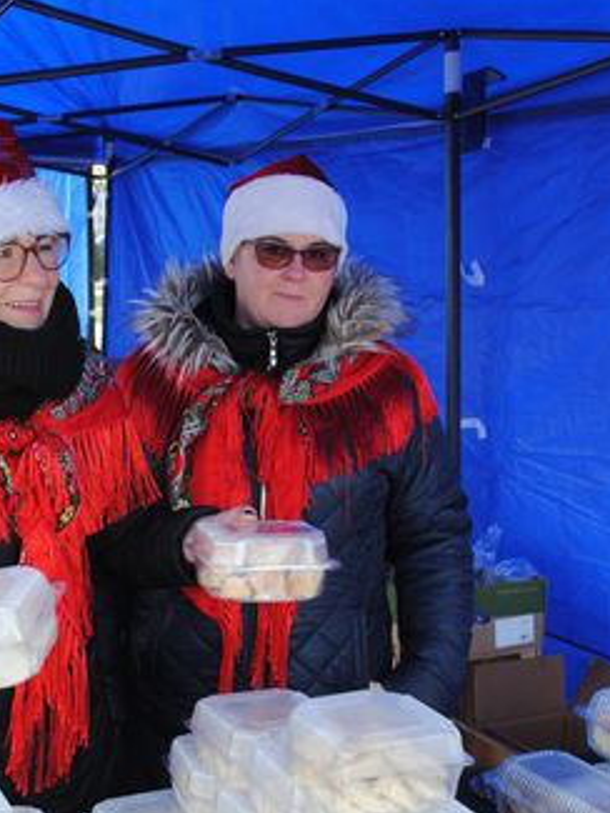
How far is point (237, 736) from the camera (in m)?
1.64
